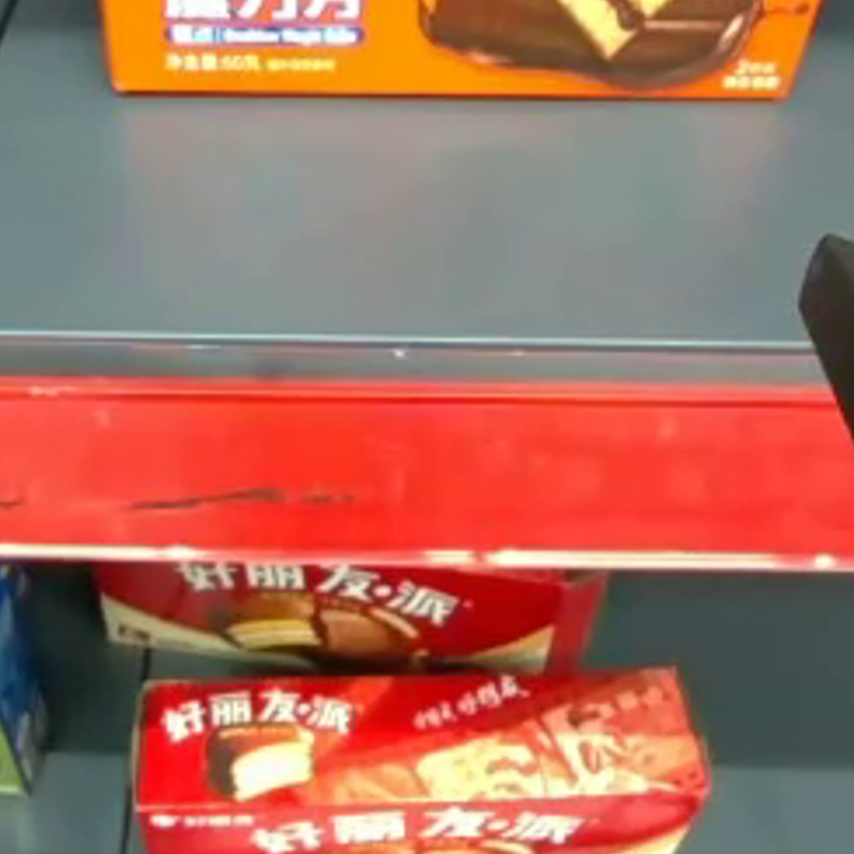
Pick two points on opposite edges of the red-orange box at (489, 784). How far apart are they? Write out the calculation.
Real size ≈ 23.6 cm
Endpoints: (137, 794), (708, 778)
Apparent size = √((708 - 137)² + (794 - 778)²) = 571 px
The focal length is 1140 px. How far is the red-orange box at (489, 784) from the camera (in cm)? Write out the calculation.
Distance = focal length · real size / apparent size = 1140 · 23.6 / 571 = 47.1 cm
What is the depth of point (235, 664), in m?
0.612
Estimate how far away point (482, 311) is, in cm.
24.0
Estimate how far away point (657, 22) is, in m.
0.277
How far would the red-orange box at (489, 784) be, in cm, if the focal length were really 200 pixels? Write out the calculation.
Distance = focal length · real size / apparent size = 200 · 23.6 / 571 = 8.3 cm
